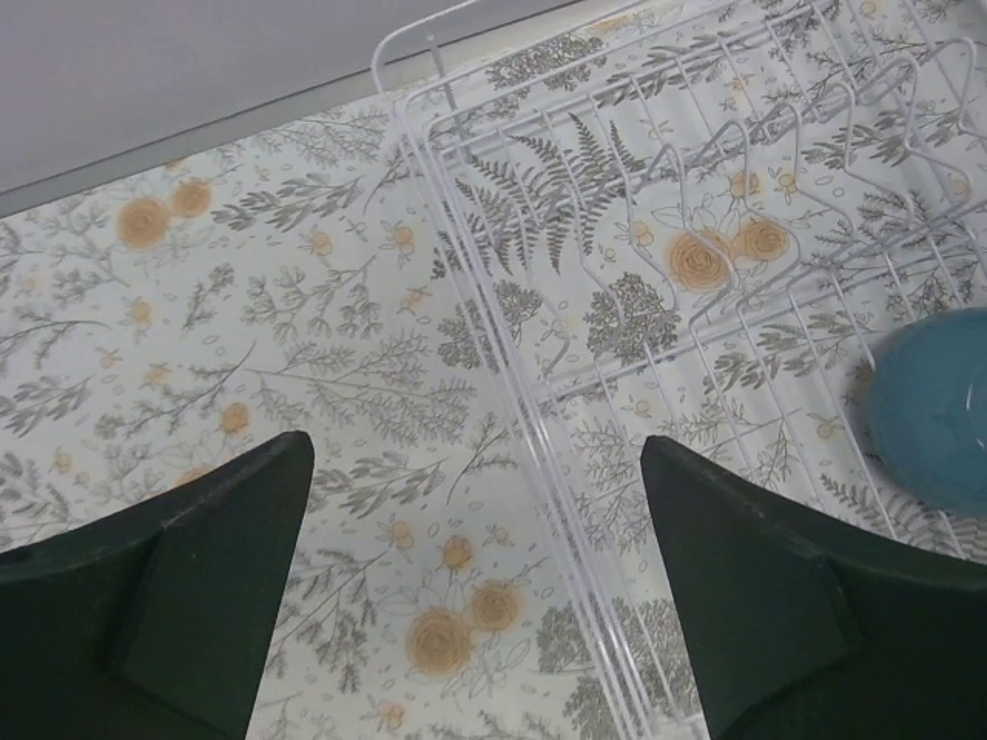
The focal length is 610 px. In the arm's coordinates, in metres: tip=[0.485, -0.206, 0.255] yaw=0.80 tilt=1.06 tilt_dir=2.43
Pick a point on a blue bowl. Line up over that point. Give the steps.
Blue bowl: pixel (930, 378)
Where the gripper would land: (514, 470)
Gap right in the picture ≈ 0.218 m
Gap up in the picture ≈ 0.047 m
Picture right, in the arm's axes = (cos(yaw), sin(yaw)) = (cos(0.80), sin(0.80)) = (0.697, 0.717)
Picture up, in the arm's axes = (-sin(yaw), cos(yaw)) = (-0.717, 0.697)
Move = gap right × picture right + gap up × picture up = 0.218 × (0.697, 0.717) + 0.047 × (-0.717, 0.697) = (0.118, 0.189) m
Target = tip + move = (0.485, -0.206) + (0.118, 0.189) = (0.603, -0.017) m
Distance to move = √(0.118² + 0.189²) = 0.223 m
Lined up before the move (within 0.02 m)? 0.223 ≥ 0.02, so no
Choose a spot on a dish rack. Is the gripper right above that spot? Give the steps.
Dish rack: pixel (714, 196)
Where the gripper would land: (514, 470)
Gap right in the picture ≈ 0.129 m
Gap up in the picture ≈ 0.174 m
Picture right, in the arm's axes = (cos(yaw), sin(yaw)) = (cos(0.80), sin(0.80)) = (0.697, 0.717)
Picture up, in the arm's axes = (-sin(yaw), cos(yaw)) = (-0.717, 0.697)
Move = gap right × picture right + gap up × picture up = 0.129 × (0.697, 0.717) + 0.174 × (-0.717, 0.697) = (-0.035, 0.214) m
Target = tip + move = (0.485, -0.206) + (-0.035, 0.214) = (0.450, 0.008) m
Distance to move = √((-0.035)² + 0.214²) = 0.217 m
Lined up (within 0.02 m)? 0.217 ≥ 0.02, so no
